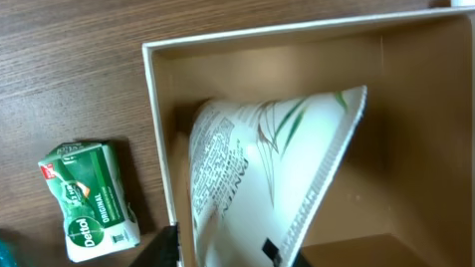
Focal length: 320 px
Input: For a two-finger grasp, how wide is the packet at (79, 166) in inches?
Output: Edge to edge, the packet at (79, 166) spans 1.9 inches.
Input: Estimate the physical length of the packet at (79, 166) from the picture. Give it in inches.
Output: The estimated length of the packet at (79, 166) is 3.6 inches.
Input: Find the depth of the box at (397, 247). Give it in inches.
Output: The box at (397, 247) lies at roughly 10.7 inches from the camera.
